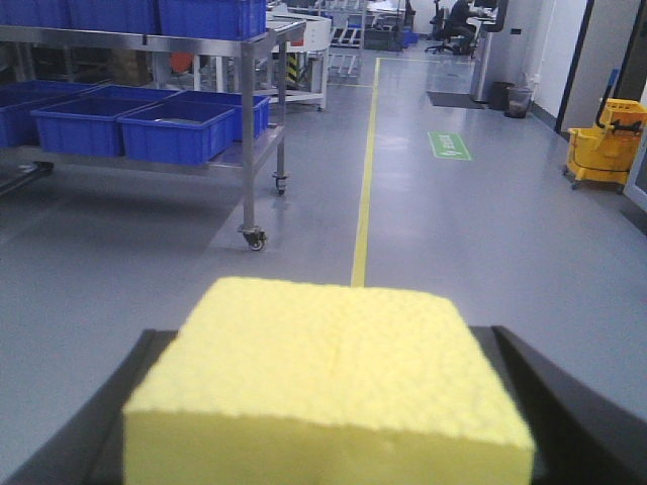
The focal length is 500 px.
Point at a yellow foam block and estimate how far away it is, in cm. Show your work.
Location: (330, 378)
Edge pixels: (144, 381), (499, 381)
Size in pixels = 499 − 144 = 355 px
Real size ≈ 5.7 cm
Distance from the camera = focal length × real size ÷ size in pixels = 500 × 5.7 ÷ 355 = 8.0 cm
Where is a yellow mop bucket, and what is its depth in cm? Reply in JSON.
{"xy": [605, 140], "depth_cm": 284.0}
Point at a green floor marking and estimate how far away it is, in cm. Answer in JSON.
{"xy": [447, 146], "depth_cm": 373.6}
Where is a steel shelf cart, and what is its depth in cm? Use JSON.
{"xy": [247, 152], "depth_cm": 198.3}
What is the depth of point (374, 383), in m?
0.08
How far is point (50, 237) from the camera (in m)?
2.22
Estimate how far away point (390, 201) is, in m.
2.75
